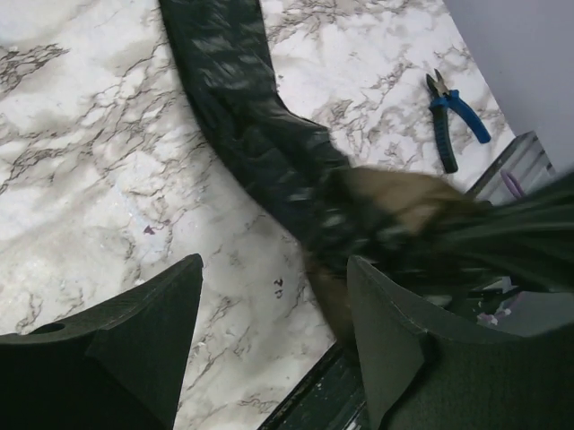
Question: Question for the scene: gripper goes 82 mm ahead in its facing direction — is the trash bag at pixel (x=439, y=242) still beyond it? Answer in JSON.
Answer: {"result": false}

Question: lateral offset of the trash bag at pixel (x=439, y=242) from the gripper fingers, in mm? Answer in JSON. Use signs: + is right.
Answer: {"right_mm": 93}

